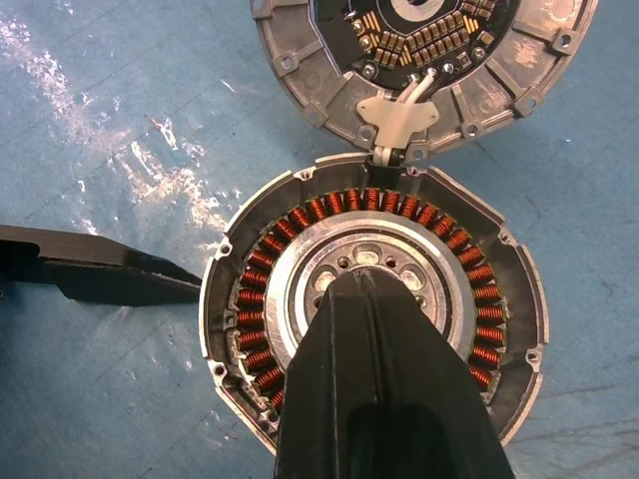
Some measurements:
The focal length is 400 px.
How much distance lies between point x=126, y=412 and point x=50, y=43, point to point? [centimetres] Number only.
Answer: 17.8
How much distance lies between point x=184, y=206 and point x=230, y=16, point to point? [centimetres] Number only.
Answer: 10.3
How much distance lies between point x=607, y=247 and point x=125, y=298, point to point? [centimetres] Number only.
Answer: 17.8
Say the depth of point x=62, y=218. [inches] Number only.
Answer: 6.3
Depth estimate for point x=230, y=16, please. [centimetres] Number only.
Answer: 19.3
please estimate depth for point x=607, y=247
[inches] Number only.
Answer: 5.9
